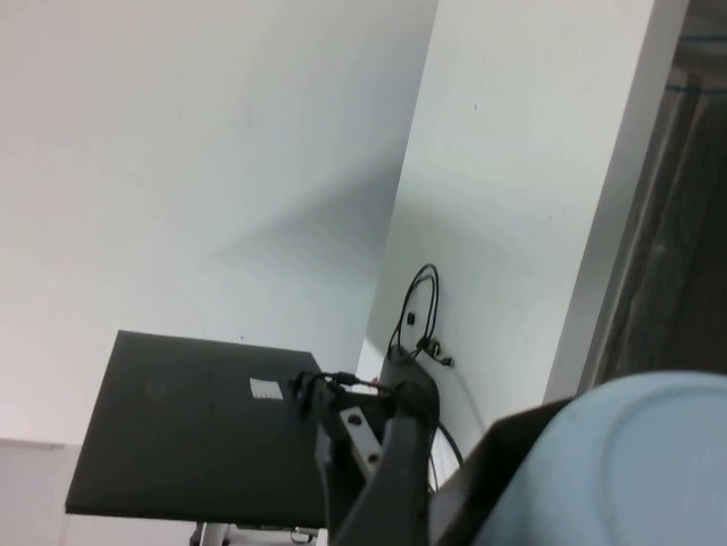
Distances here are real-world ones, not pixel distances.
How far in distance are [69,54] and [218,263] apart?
0.363 m

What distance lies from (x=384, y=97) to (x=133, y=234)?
0.440m

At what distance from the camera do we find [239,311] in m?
1.138

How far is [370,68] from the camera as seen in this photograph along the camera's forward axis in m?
1.053

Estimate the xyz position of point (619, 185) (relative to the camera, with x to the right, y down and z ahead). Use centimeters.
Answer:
(20.6, -7.4, 53.8)

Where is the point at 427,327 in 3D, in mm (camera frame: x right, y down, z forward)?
(87, 55, 819)

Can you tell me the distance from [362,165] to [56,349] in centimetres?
55.8

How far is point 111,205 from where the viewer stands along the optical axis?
1013mm

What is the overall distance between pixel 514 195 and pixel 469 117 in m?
0.159

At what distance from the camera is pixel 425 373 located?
0.805 meters

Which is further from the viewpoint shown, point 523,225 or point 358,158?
point 358,158

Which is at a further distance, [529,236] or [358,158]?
[358,158]

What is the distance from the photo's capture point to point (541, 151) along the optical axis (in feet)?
2.057

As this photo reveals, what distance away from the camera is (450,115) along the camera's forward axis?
84.0 cm

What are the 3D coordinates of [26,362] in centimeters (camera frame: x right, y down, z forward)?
(-50.2, 12.4, 105.9)

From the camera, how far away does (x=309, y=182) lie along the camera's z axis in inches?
42.81

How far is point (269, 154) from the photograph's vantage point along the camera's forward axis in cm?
105.3

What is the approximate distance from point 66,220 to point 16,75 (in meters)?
0.205

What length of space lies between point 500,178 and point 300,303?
0.548 m

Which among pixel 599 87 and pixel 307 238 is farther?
pixel 307 238

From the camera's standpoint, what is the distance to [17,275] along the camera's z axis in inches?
39.79
